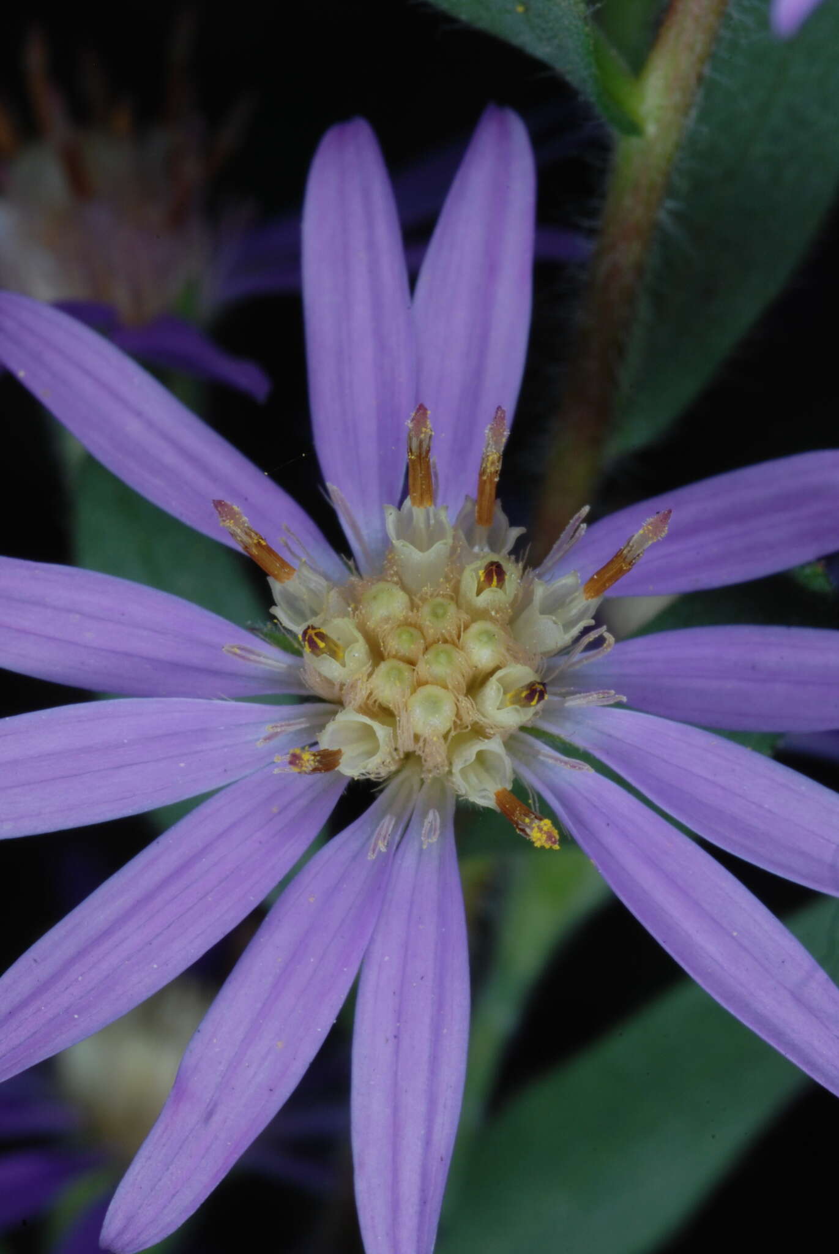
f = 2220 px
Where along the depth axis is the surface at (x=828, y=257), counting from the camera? Around 6.0 cm.
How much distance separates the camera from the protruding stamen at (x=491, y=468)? 5.0 cm from the camera.
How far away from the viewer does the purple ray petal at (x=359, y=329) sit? Maybe 5.2 cm.
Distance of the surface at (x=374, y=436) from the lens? 5.2 cm from the camera.
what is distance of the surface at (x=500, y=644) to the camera About 5.1 cm from the camera.
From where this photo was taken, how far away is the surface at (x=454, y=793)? About 5.0 cm.
